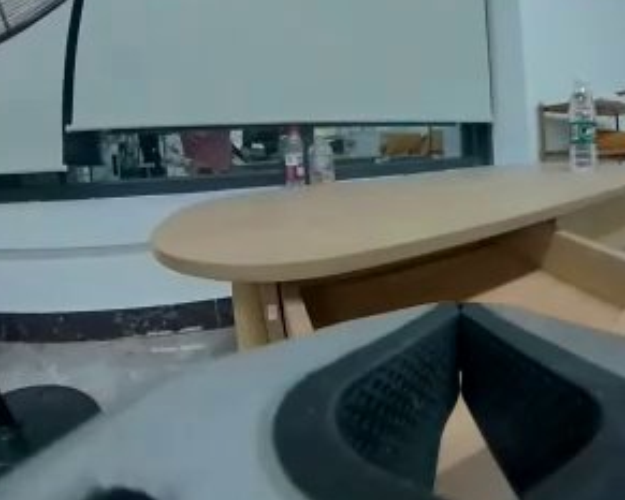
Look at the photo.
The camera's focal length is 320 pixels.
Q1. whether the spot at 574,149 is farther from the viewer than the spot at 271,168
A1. No.

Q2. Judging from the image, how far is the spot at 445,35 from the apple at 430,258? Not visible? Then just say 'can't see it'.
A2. can't see it

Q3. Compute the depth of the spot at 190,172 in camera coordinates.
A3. About 138.5 cm from the camera.

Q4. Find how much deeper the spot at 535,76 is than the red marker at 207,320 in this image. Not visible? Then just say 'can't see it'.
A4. can't see it

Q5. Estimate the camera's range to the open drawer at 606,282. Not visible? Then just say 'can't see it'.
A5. Approximately 27.5 cm.

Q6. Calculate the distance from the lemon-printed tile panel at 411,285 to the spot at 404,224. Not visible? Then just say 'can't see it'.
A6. can't see it

